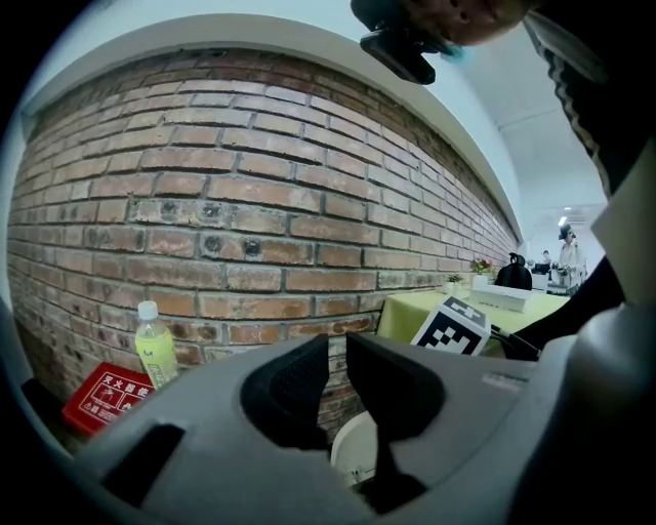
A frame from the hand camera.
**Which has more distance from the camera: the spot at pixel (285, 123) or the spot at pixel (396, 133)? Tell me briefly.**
Probably the spot at pixel (396, 133).

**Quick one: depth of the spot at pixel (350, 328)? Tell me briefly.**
Approximately 38.0 cm.

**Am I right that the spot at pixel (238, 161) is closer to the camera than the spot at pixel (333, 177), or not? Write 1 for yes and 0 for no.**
1

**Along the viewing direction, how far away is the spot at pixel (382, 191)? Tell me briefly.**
The depth is 40.2 cm.

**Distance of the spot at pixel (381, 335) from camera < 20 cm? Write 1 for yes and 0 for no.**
0

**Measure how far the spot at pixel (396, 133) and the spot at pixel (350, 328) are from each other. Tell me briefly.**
The distance is about 63.6 cm.

